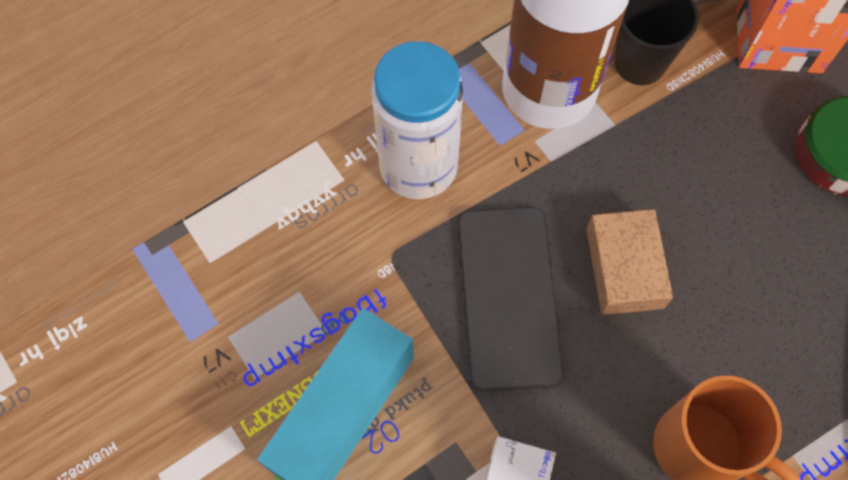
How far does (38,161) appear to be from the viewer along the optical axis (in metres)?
1.59

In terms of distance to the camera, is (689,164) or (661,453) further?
(689,164)

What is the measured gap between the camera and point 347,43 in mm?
1667

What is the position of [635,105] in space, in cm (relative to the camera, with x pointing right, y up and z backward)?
(19.4, 12.3, -88.5)

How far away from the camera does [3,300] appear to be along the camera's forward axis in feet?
4.92

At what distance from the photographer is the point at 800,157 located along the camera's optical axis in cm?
85.1

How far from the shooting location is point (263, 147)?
159.5cm

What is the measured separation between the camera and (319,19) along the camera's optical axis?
168.5 centimetres

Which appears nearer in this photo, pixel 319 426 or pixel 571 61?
pixel 319 426

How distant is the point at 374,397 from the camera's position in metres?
0.73

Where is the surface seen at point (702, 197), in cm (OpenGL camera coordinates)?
(24.5, 3.7, -85.0)

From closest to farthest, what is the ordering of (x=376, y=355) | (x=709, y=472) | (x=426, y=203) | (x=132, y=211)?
(x=709, y=472) < (x=376, y=355) < (x=426, y=203) < (x=132, y=211)

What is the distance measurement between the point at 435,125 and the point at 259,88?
968 mm

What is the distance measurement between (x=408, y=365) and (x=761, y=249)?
32.0 cm

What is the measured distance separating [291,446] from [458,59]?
1.296 feet

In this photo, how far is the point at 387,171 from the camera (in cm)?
82.0

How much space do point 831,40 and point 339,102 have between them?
927 mm
